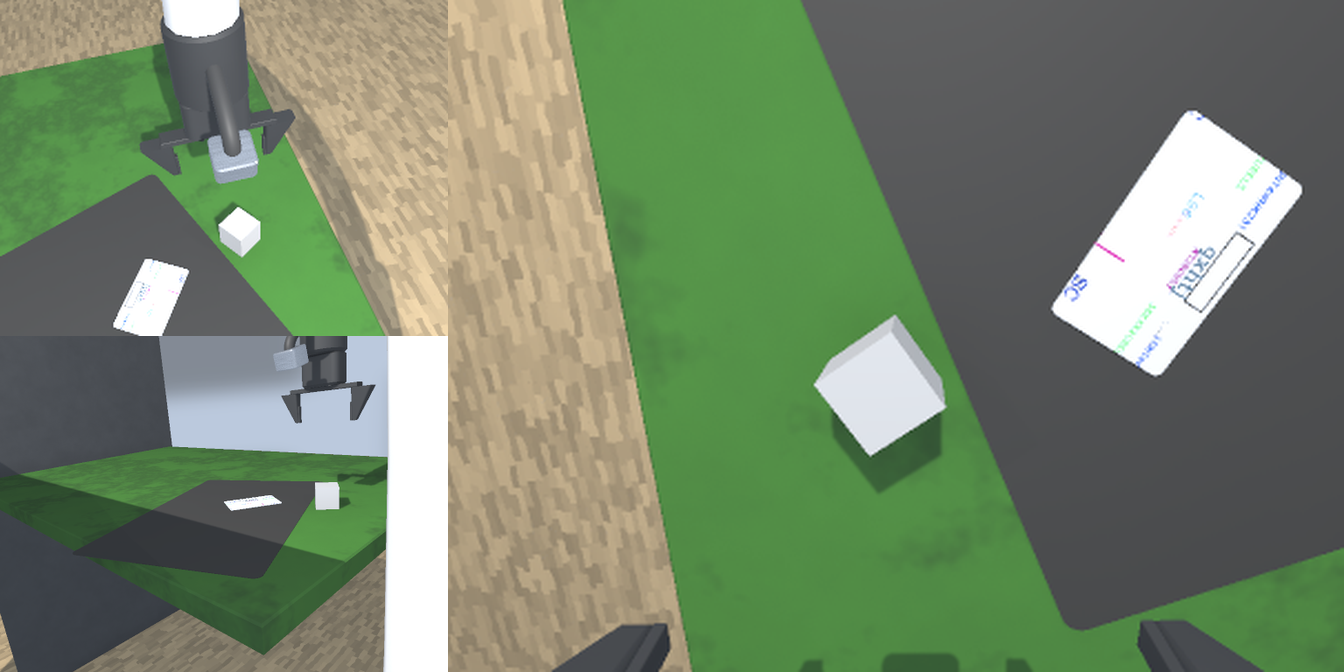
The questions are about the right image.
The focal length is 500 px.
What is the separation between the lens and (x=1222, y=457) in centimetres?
20.9

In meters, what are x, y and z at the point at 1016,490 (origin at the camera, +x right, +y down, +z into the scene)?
(0.053, 0.069, 0.216)

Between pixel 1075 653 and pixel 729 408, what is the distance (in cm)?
20.3

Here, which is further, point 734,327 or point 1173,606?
point 1173,606

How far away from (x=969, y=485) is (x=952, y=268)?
3.74 inches

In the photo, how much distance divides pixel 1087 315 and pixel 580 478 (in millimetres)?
1205

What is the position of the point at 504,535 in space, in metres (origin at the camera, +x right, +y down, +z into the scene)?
(-0.882, 0.452, 1.116)

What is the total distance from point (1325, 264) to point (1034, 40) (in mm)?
140

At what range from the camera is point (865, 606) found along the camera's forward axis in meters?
0.23

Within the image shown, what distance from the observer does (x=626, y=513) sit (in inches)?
42.95

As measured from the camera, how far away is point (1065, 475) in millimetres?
214

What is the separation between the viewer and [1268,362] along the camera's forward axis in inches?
7.85

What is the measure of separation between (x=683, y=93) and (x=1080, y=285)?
0.17 metres

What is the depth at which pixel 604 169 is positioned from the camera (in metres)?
0.20

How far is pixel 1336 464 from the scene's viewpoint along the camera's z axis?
0.681ft

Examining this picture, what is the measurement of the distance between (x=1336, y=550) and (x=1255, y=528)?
0.130 ft

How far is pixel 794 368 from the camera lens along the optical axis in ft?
0.69

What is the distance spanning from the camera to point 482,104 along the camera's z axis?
92.1 centimetres

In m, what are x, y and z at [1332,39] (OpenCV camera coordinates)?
(0.150, -0.102, 0.175)
